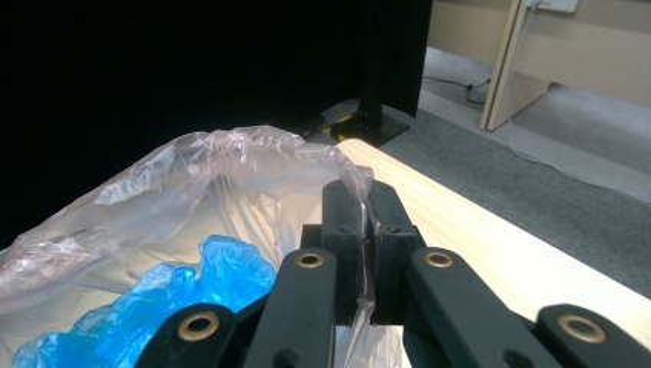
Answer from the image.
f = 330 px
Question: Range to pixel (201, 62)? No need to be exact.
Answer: 1.03 m

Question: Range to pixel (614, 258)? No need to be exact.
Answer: 1.11 m

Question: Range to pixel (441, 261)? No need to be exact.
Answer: 0.07 m

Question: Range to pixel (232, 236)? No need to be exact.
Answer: 0.19 m

